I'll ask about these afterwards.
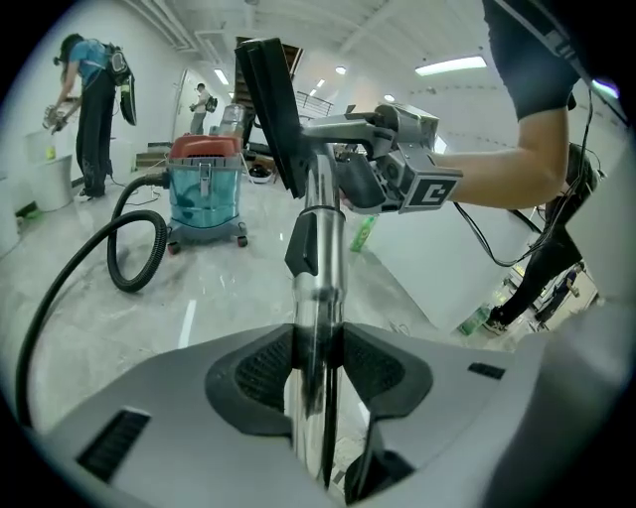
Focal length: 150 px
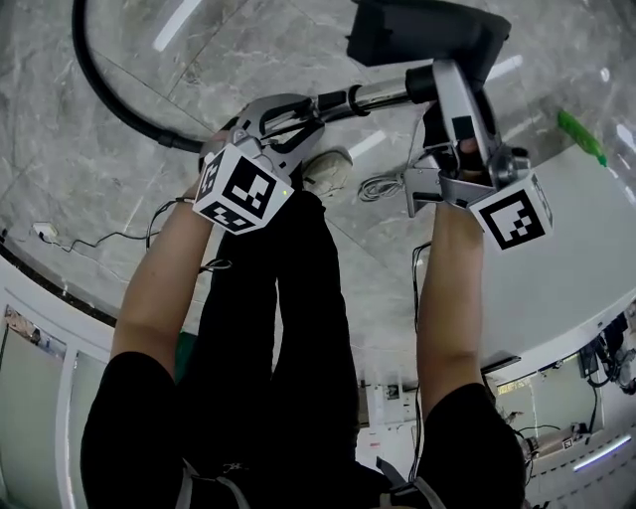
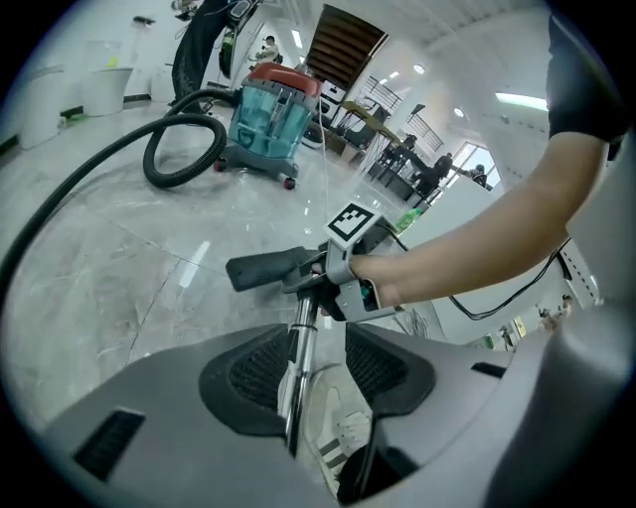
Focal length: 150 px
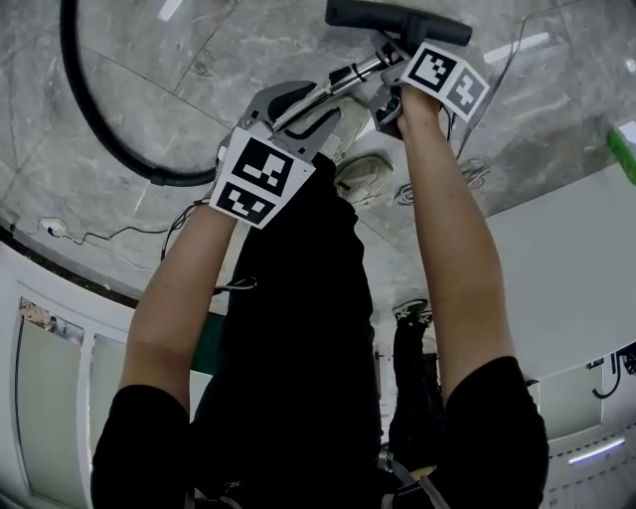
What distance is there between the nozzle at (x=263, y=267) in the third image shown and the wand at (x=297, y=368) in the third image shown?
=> approx. 16.0 centimetres
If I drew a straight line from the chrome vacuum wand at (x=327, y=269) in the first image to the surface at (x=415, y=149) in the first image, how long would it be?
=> approx. 15.7 centimetres
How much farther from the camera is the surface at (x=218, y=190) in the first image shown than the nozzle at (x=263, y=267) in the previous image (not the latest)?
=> 25.9 centimetres
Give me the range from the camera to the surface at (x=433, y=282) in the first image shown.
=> approx. 62.6 centimetres
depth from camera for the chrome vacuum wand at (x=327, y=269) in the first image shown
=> approx. 10.9 centimetres
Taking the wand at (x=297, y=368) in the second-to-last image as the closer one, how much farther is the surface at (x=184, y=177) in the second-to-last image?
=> approx. 9.7 centimetres
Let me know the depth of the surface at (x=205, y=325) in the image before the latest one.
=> approx. 19.6 centimetres
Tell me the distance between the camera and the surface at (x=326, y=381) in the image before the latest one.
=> approx. 22.5 centimetres
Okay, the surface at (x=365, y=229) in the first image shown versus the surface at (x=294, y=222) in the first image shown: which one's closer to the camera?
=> the surface at (x=365, y=229) in the first image shown
